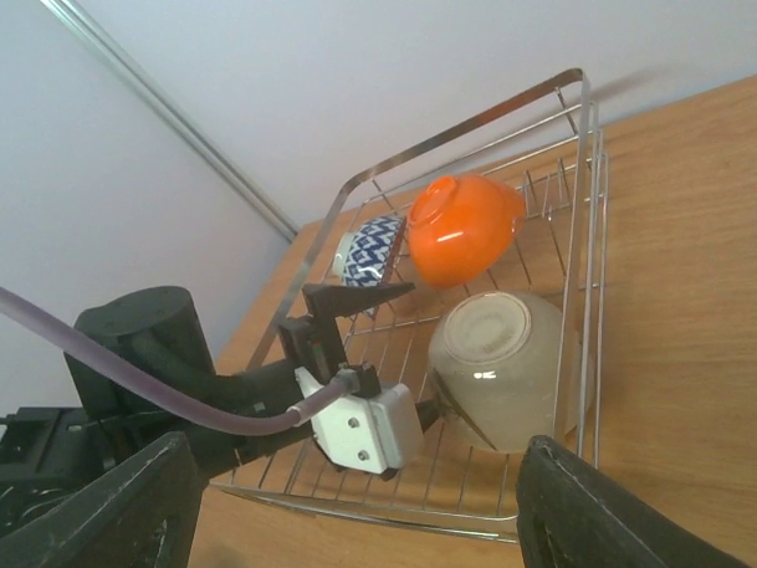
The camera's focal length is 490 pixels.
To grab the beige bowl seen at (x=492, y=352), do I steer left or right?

Right, judging by the image.

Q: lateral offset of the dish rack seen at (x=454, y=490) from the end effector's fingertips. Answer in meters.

Should be 0.072 m to the right.

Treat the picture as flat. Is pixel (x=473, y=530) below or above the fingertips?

Pixel (x=473, y=530) appears below the fingertips in the picture.

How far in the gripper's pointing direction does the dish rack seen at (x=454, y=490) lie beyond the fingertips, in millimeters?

The dish rack seen at (x=454, y=490): 194 mm.

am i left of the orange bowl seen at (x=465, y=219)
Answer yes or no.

Yes

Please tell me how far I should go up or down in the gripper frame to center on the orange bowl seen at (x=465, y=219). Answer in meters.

It's 0.052 m down.

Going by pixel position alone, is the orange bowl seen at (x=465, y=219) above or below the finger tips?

The orange bowl seen at (x=465, y=219) appears above the finger tips in the frame.

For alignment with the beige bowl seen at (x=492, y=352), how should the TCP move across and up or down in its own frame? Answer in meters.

Shift 0.085 m to the right and 0.101 m down.

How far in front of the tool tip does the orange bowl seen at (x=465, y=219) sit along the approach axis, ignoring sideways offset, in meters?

That'd be 0.311 m.

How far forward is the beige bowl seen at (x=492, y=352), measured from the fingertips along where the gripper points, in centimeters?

I'd say 19.2 cm.

